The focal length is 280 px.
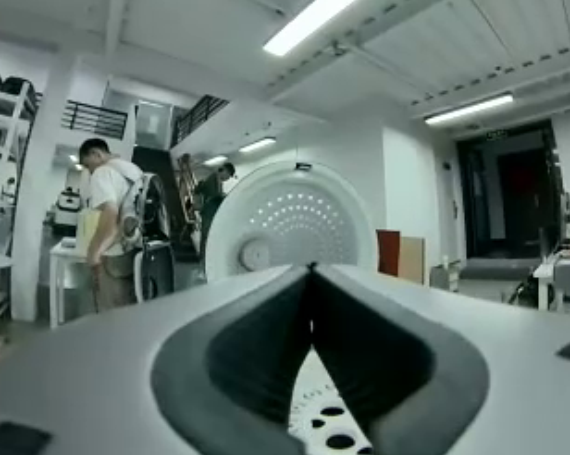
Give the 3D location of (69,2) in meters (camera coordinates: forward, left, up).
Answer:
(1.645, 2.065, 1.830)

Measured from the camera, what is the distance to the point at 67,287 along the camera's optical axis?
2.458 m

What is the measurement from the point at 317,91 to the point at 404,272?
2.564m

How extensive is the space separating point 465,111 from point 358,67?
1.483 m

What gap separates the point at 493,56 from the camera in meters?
2.207

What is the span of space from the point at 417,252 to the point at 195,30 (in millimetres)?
3638

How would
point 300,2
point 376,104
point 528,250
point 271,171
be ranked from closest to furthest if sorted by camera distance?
1. point 271,171
2. point 300,2
3. point 376,104
4. point 528,250

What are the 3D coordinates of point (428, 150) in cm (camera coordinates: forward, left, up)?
(407.0, -232.3, 113.1)

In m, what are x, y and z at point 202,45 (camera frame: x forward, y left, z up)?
(2.405, 0.901, 1.811)

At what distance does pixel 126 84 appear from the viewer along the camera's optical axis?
19.823 feet

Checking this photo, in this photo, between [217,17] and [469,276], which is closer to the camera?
[217,17]

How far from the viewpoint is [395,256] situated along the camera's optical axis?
325.2cm

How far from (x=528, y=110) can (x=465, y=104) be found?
1.637 m

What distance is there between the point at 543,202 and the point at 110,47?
6.624 m

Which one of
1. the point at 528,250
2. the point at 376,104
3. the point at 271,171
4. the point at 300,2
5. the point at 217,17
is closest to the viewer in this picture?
the point at 271,171

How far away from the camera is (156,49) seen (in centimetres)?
247.6

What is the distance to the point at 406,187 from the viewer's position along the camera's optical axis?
12.008 ft

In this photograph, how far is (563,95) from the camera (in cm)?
264.0

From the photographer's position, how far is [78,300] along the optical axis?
251.8 centimetres

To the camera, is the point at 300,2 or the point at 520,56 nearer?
the point at 300,2

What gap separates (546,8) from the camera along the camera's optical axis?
1329mm

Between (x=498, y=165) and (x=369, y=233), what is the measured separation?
5507 mm

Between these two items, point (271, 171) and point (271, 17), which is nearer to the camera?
point (271, 171)
